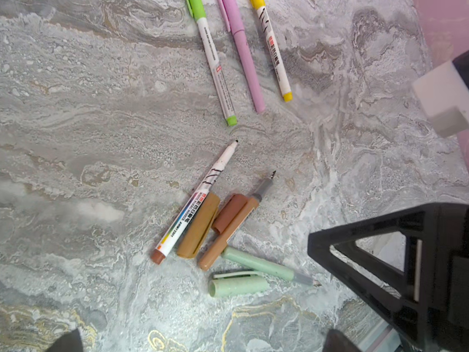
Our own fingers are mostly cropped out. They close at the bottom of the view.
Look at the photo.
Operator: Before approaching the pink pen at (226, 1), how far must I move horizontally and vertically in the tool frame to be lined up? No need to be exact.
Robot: Right 29 mm and up 115 mm
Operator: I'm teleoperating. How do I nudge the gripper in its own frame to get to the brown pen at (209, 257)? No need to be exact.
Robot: Right 8 mm, down 71 mm and forward 126 mm
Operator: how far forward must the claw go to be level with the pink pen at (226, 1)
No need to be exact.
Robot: 280 mm
